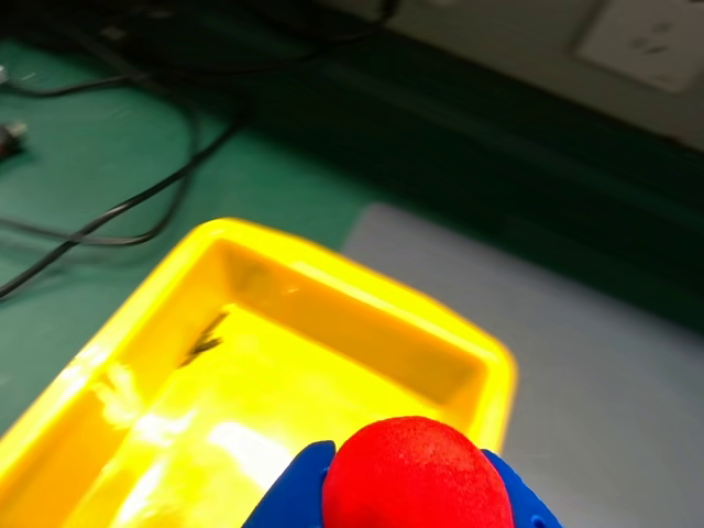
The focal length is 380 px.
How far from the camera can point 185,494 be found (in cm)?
14.3

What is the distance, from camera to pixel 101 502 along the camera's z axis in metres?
0.14

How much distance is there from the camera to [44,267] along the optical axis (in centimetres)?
18.8

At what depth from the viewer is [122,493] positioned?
0.14m

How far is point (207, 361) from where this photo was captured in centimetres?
17.2

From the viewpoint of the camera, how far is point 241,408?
16.3cm

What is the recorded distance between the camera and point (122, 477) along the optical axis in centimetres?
14.4

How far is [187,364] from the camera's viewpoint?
169mm
